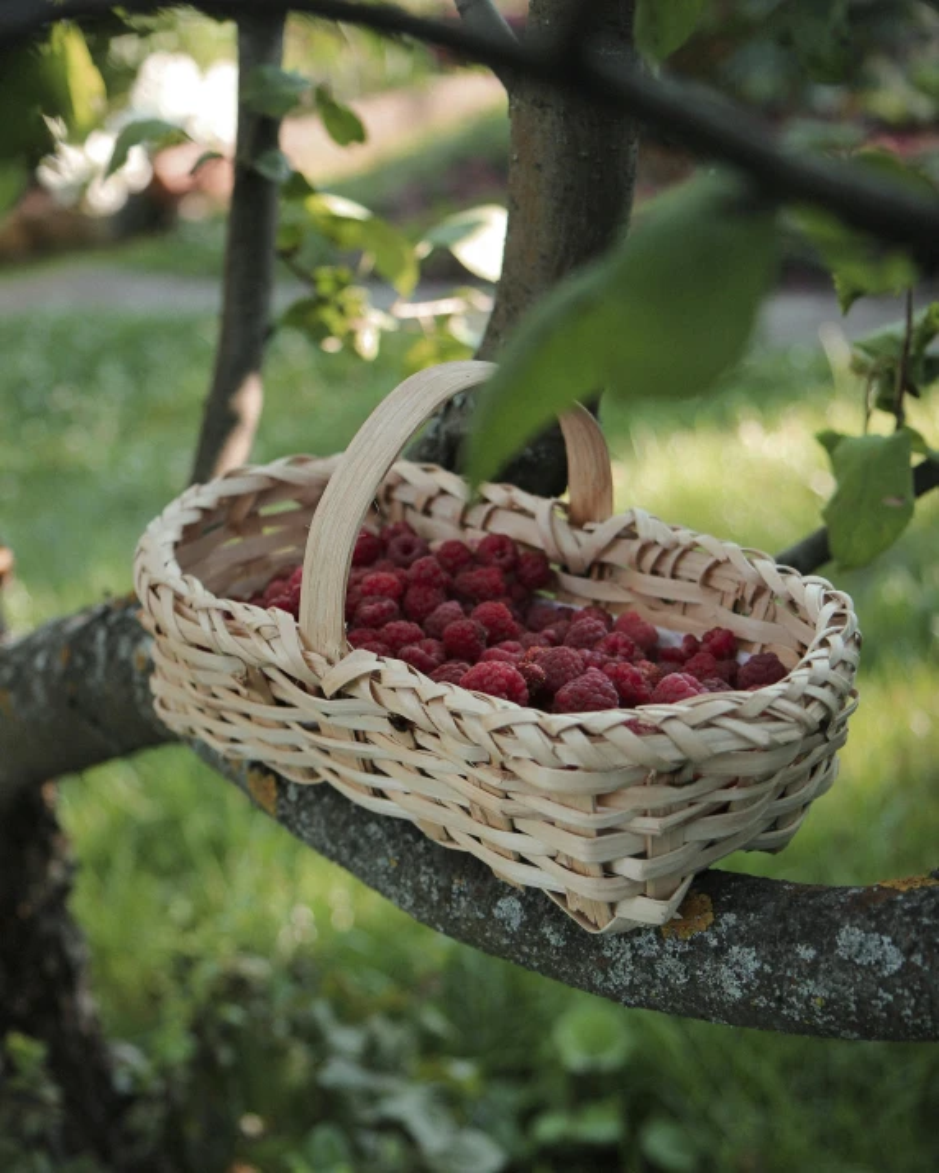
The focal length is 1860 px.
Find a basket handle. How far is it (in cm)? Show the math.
Location: (376, 466)
Opposite edges: (304, 558), (583, 407)
Size in pixels = sqrt((583 - 304)**2 + (558 - 407)**2) = 317 px
Actual size ~ 12.2 cm
Depth = focal length * actual size / size in pixels = 1860 * 12.2 / 317 = 71.6 cm
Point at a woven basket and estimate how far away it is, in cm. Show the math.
Location: (475, 742)
Opposite edges: (140, 560), (834, 771)
Size in pixels = sqrt((834 - 140)**2 + (771 - 560)**2) = 725 px
Actual size ~ 27.2 cm
Depth = focal length * actual size / size in pixels = 1860 * 27.2 / 725 = 69.8 cm
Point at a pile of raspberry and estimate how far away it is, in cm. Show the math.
Location: (516, 630)
Opposite edges: (284, 571), (777, 680)
Size in pixels = sqrt((777 - 284)**2 + (680 - 571)**2) = 505 px
Actual size ~ 20.7 cm
Depth = focal length * actual size / size in pixels = 1860 * 20.7 / 505 = 76.2 cm
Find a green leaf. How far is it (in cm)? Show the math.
Location: (636, 319)
Opposite edges: (468, 453), (770, 214)
Size in pixels = sqrt((770 - 468)**2 + (453 - 214)**2) = 385 px
Actual size ~ 8.1 cm
Depth = focal length * actual size / size in pixels = 1860 * 8.1 / 385 = 39.1 cm
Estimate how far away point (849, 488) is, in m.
0.74
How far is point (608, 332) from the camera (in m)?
0.39
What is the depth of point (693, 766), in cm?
63.2
